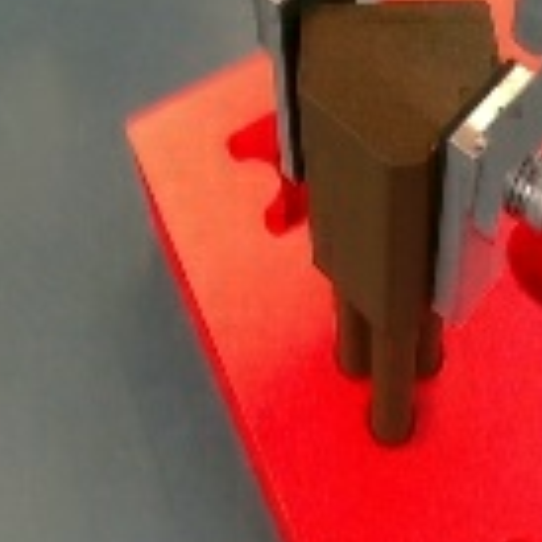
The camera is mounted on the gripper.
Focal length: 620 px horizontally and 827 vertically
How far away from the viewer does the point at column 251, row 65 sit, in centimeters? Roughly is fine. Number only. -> 26
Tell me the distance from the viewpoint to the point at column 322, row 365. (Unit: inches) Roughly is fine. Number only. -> 8
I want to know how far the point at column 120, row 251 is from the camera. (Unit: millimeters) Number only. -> 288
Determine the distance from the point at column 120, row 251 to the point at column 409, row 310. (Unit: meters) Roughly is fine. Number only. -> 0.18
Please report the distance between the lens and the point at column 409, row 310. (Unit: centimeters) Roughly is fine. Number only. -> 14
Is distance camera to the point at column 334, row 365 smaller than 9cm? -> Nope
